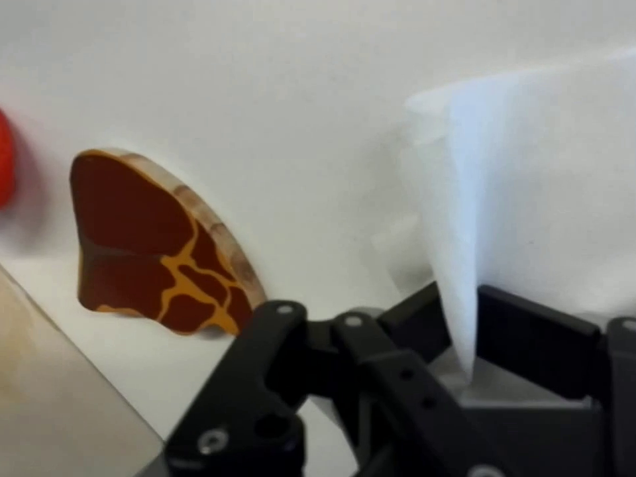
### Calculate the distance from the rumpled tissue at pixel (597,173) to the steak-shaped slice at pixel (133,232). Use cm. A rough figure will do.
About 16 centimetres.

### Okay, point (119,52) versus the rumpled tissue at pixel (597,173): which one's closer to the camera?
The rumpled tissue at pixel (597,173).

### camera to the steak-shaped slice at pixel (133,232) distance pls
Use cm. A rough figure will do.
About 18 centimetres.

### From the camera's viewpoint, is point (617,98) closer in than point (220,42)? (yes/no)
Yes.

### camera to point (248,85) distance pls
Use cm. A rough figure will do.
About 17 centimetres.

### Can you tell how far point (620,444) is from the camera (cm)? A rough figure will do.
About 7 centimetres.

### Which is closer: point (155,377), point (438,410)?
Point (438,410).

